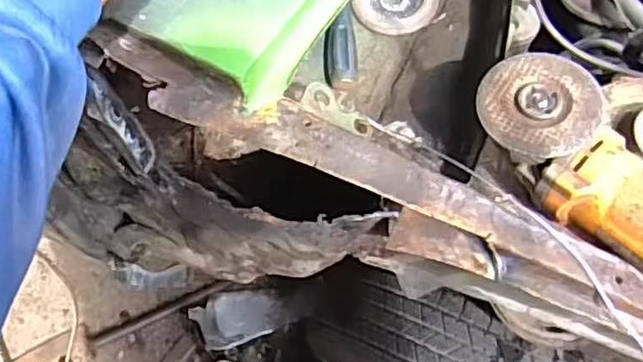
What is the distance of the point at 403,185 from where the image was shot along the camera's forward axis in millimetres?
483

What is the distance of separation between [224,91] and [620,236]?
299 mm

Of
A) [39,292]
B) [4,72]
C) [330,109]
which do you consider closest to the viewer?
[4,72]

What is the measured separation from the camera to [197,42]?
1.536 feet

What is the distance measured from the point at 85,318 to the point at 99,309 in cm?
3.2

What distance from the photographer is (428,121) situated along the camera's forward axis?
22.80 inches

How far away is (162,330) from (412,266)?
2.904 feet

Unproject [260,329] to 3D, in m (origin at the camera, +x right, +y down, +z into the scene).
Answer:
(-0.131, 0.312, 1.420)

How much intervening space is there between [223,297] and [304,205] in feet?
1.48

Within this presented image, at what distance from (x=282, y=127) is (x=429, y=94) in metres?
0.17

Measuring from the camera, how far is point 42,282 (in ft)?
4.69

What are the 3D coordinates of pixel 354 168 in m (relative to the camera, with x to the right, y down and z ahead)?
(0.024, -0.010, 0.484)

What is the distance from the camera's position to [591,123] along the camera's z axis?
0.45 m

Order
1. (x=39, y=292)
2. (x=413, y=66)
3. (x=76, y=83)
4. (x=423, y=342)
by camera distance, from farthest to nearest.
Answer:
(x=39, y=292), (x=423, y=342), (x=413, y=66), (x=76, y=83)

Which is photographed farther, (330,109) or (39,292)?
(39,292)

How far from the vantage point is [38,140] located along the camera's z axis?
0.29 meters

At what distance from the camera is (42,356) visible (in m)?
1.36

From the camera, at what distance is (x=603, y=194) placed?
1.522 ft

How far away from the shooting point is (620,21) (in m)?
0.85

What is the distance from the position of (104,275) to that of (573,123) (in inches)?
47.22

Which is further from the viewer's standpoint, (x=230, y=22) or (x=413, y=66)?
(x=413, y=66)

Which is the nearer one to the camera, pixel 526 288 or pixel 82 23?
pixel 82 23

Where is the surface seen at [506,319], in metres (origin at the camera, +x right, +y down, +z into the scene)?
(0.214, 0.160, 0.790)
